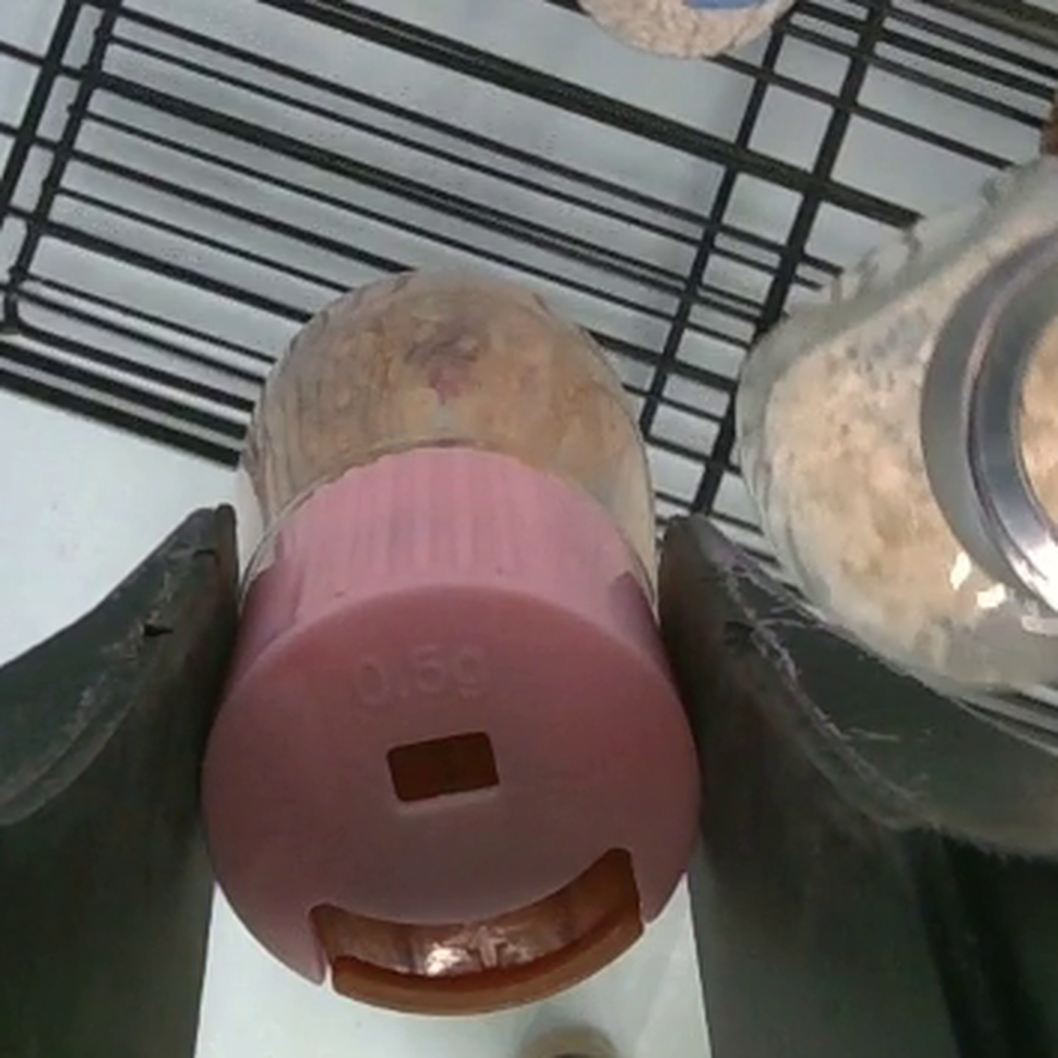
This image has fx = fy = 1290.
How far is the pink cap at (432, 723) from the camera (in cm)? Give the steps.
True size ≈ 5.2 cm
Edge pixels: (368, 465), (503, 1004)
Apparent size = √((503 - 368)² + (1004 - 465)²) = 556 px
Distance = focal length · true size / apparent size = 1290 · 5.2 / 556 = 12.1 cm
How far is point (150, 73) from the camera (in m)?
0.436
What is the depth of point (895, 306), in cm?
25.9
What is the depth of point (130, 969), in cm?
8.9
